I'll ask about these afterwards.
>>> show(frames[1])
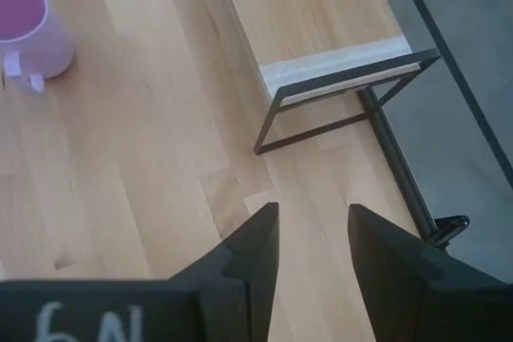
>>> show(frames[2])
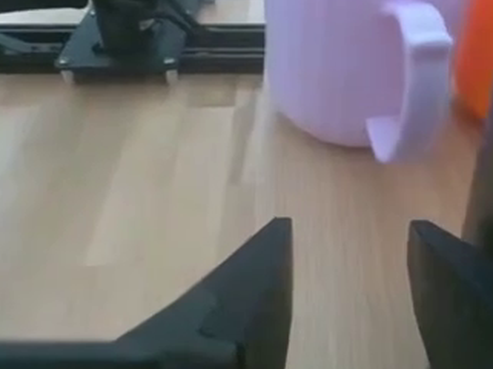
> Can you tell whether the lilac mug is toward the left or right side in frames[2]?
right
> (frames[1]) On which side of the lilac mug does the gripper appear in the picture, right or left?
right
